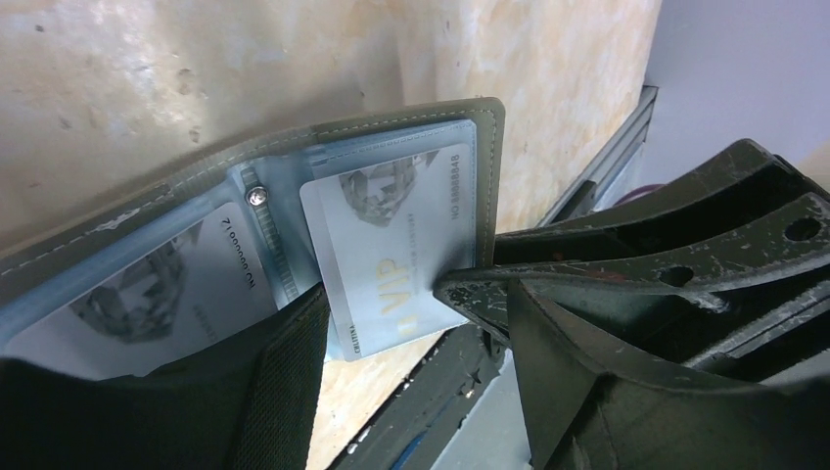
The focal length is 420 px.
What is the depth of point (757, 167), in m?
0.139
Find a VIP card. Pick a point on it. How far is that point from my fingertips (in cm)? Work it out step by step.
Where the fingertips would meet: at (421, 290), depth ≈ 14.9 cm
VIP card: at (387, 250), depth ≈ 14.4 cm
Forward = object depth − fingertip depth = 14.4 − 14.9 = -0.5 cm
Right of the fingertips ≈ -1.2 cm
Down from the fingertips ≈ -1.4 cm
Straight-line distance = √(forward² + right² + down²) = √((-0.5)² + (-1.2)² + (-1.4)²) = 1.9 cm
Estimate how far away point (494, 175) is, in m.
0.144
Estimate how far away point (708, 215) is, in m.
0.148
